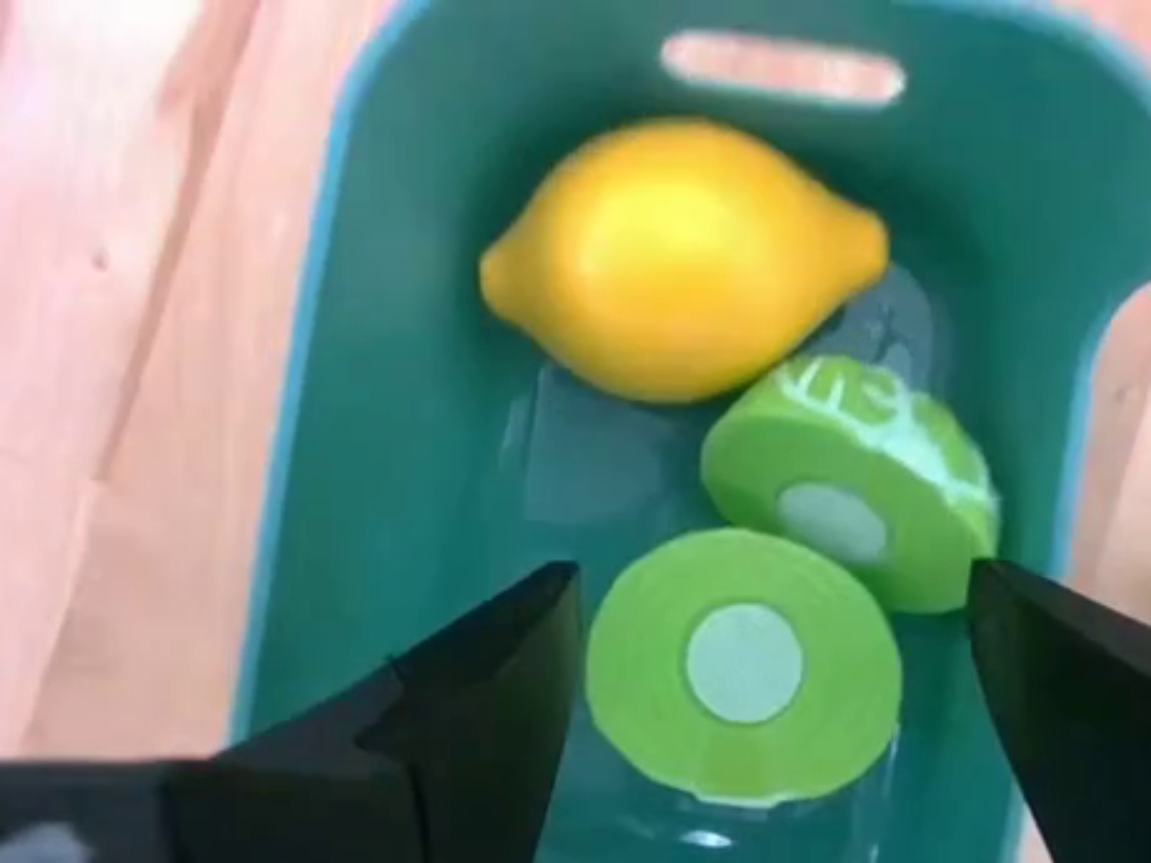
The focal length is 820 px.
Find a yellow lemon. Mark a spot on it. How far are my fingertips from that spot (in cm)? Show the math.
Where the fingertips would meet: pixel (776, 594), depth ≈ 10.9 cm
Yellow lemon: pixel (679, 226), depth ≈ 11.3 cm
Forward = object depth - fingertip depth = 11.3 - 10.9 = 0.4 cm
Right of the fingertips ≈ -1.3 cm
Down from the fingertips ≈ -5.0 cm
Total distance = √(forward² + right² + down²) = √(0.4² + (-1.3)² + (-5.0)²) = 5.2 cm
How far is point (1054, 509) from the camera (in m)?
0.115
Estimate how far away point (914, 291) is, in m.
0.150
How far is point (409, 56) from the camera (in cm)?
9.7
